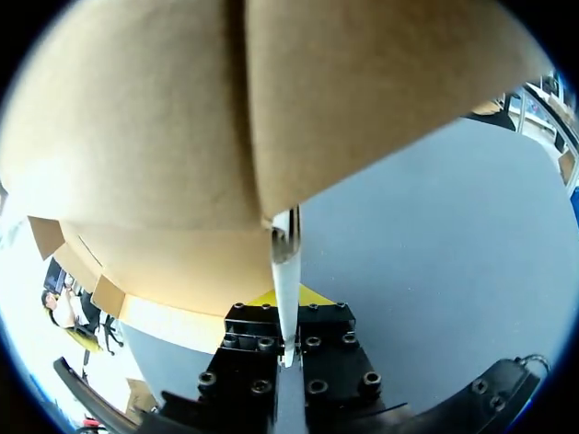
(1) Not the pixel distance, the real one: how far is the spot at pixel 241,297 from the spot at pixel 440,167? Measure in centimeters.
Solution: 28.7 centimetres
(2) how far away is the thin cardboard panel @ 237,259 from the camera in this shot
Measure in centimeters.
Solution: 10.5 centimetres
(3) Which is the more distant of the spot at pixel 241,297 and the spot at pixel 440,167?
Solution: The spot at pixel 440,167
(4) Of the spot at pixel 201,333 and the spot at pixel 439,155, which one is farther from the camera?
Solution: The spot at pixel 439,155
